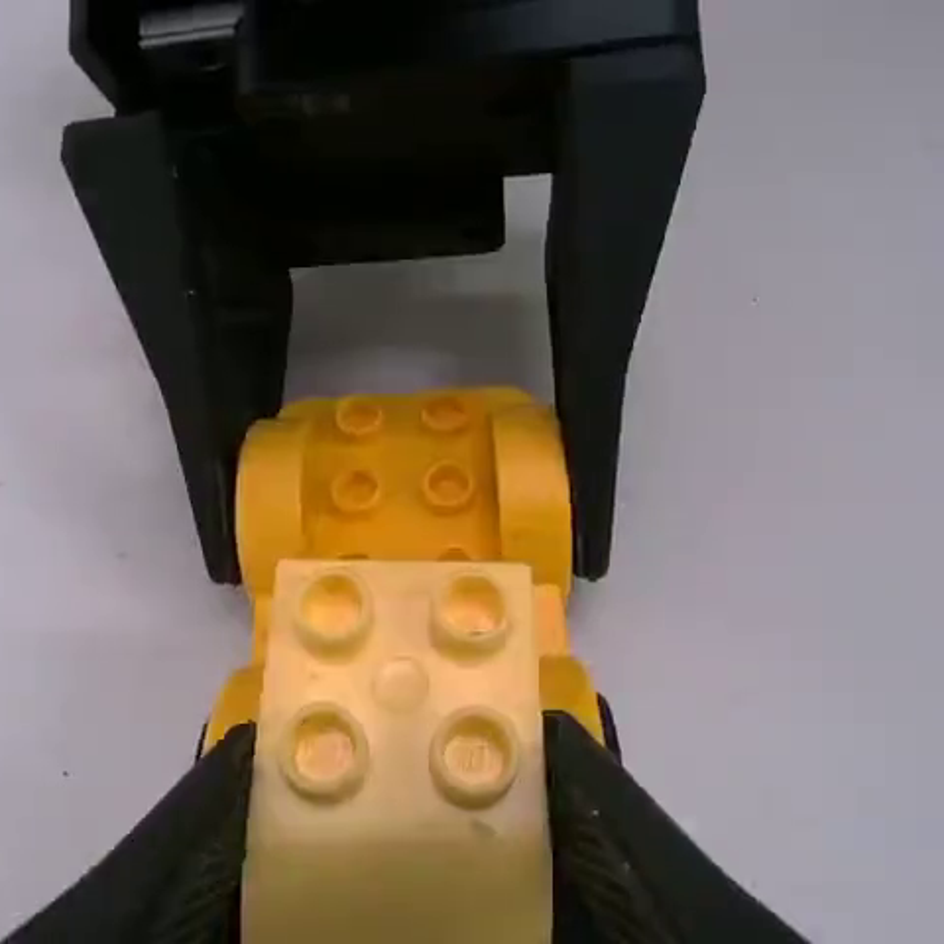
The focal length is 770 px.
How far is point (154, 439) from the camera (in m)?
0.17
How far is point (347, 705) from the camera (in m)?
0.09
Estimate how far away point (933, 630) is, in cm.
14.4
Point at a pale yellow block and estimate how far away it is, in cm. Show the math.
Pixel: (396, 826)
Edge pixels: (256, 752), (541, 752)
Size in pixels = 541 - 256 = 285 px
Physical size ≈ 3.2 cm
Distance from the camera = focal length · physical size / size in pixels = 770 · 3.2 / 285 = 8.6 cm
